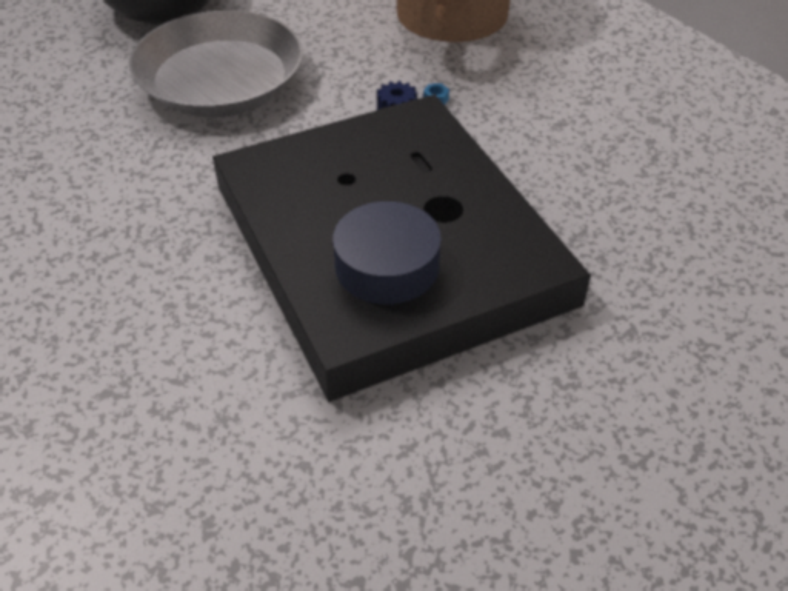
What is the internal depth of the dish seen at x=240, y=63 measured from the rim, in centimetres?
1.3
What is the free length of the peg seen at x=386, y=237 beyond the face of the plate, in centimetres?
1.7
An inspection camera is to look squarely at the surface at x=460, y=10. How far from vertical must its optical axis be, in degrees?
88
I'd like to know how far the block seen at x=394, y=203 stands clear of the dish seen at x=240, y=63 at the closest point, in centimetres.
4.0
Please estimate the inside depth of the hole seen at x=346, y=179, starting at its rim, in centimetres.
0.6
